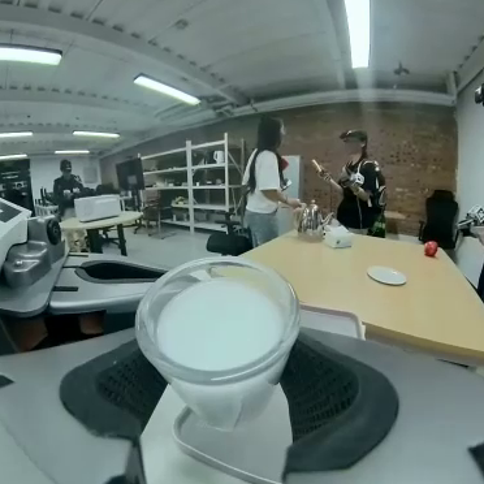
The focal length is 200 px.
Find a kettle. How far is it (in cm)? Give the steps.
Location: (309, 219)
Edge pixels: (302, 236), (317, 206)
Size in pixels = √((317 − 302)² + (236 − 206)²) = 34 px
Physical size ≈ 18.9 cm
Distance = focal length × physical size ÷ size in pixels = 200 × 18.9 ÷ 34 = 111.2 cm
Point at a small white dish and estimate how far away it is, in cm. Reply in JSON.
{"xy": [384, 275], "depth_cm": 63.0}
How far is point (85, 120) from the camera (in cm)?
384.5
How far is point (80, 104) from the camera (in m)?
2.731
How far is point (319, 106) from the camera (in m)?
2.898
